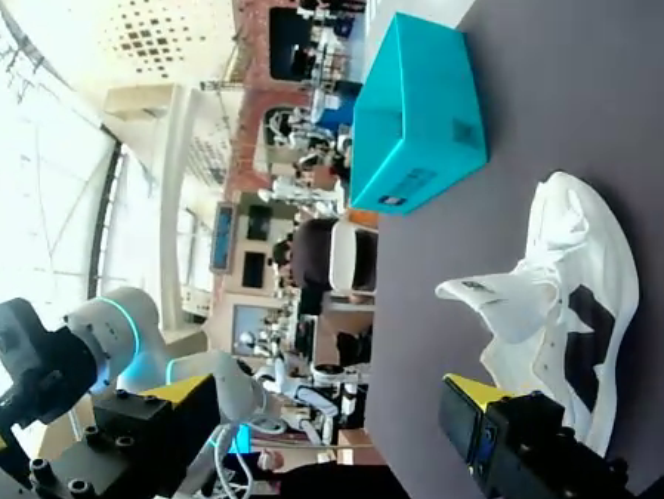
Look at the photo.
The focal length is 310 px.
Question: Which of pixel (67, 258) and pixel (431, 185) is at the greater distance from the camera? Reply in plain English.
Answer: I'd go with pixel (67, 258).

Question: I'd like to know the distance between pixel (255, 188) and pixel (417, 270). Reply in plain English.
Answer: 6.7 m or so.

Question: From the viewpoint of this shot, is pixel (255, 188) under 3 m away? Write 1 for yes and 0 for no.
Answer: 0

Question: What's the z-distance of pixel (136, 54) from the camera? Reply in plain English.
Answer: The depth is 5.5 m.

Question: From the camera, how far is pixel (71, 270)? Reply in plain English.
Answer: Its depth is about 5.7 m.

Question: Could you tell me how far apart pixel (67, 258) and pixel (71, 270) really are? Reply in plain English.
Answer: Straight line: 0.3 m.

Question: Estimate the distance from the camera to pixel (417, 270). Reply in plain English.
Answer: 0.7 m.

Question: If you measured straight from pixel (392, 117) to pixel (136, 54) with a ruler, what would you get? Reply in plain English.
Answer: Somewhere around 8.2 m.

